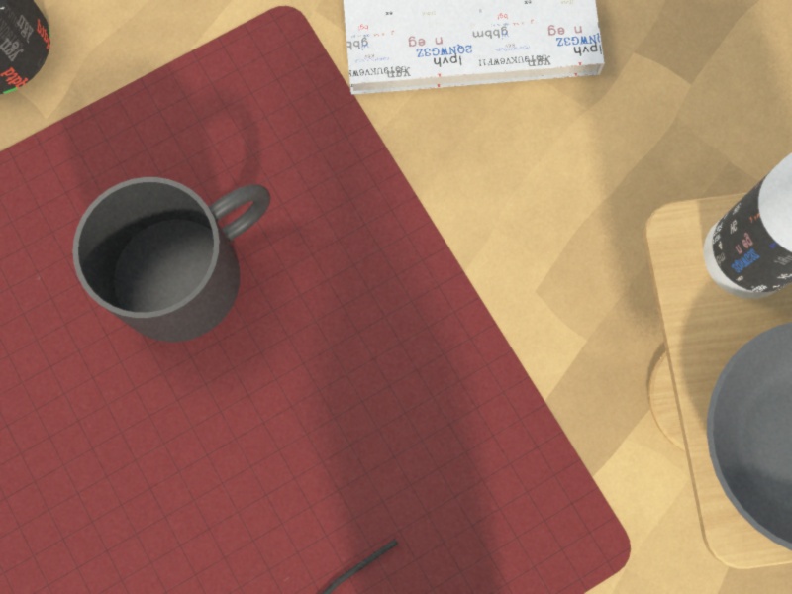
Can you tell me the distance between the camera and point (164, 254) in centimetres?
63.1

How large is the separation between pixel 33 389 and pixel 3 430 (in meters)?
0.030

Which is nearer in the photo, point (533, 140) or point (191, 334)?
point (191, 334)

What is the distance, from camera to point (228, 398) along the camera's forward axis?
61.4cm

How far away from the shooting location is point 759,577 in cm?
59.0

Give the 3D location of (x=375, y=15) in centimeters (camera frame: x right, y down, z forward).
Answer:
(-1.4, -18.9, 65.5)

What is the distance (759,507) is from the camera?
1.526ft

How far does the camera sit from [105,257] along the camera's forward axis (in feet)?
1.992

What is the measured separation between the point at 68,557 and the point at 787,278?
17.29 inches

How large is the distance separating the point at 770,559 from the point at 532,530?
158 mm

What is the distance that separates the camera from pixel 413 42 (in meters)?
0.650

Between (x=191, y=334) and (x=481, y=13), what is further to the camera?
(x=481, y=13)

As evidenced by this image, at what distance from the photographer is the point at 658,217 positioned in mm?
512

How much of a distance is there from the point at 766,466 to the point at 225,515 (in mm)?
315

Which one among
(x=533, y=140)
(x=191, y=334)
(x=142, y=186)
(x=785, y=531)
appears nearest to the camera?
(x=785, y=531)

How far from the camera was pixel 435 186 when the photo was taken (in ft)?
2.120

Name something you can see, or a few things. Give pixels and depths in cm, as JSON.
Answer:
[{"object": "mug", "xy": [163, 254], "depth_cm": 63.1}]

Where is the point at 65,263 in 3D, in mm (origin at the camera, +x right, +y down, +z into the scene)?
(-215, -22, 634)
